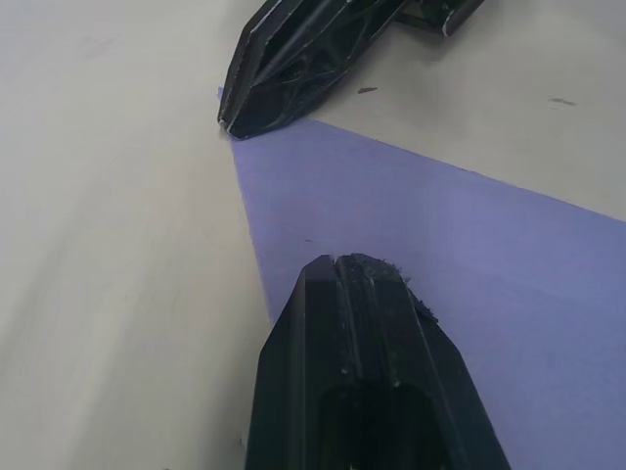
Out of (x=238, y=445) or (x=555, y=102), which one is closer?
(x=238, y=445)

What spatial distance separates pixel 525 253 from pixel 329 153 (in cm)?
6.1

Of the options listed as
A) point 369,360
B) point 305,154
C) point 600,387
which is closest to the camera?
point 369,360

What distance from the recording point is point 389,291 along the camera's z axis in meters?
0.070

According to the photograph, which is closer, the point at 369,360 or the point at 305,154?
the point at 369,360

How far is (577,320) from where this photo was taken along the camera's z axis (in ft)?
0.291

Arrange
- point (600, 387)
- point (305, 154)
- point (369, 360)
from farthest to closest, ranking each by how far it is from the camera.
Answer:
point (305, 154), point (600, 387), point (369, 360)

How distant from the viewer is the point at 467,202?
0.107 m

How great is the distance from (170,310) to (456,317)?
7.0 cm

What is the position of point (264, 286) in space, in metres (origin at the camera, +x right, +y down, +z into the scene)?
(-0.012, 0.013, 0.097)

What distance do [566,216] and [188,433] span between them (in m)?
0.108

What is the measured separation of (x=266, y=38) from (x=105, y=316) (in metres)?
0.083

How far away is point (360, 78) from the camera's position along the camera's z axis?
132 mm

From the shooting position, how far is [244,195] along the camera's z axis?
0.111 m

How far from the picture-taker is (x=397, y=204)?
108 millimetres

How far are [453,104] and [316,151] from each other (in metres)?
0.048

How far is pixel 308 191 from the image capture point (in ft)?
0.364

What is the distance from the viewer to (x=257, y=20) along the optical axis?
10.1cm

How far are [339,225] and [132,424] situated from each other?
0.222 ft

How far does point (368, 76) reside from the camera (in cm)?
13.2

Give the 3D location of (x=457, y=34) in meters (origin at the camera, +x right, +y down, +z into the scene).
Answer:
(0.053, -0.073, 0.140)

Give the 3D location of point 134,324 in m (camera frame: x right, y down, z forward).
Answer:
(-0.044, 0.022, 0.094)

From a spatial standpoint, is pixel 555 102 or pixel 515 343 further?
pixel 555 102
